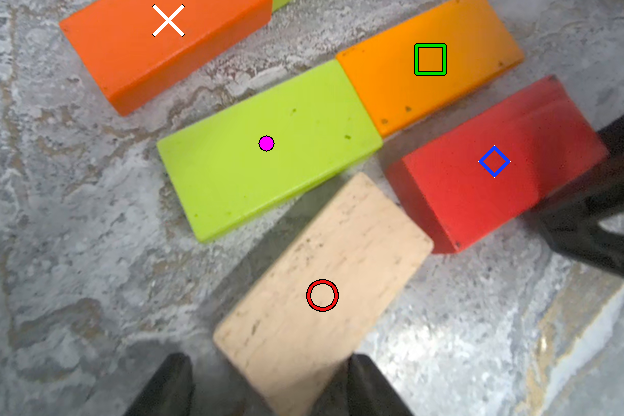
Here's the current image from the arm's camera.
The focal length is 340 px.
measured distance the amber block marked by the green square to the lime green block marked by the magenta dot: 5 centimeters.
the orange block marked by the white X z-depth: 10 centimeters.
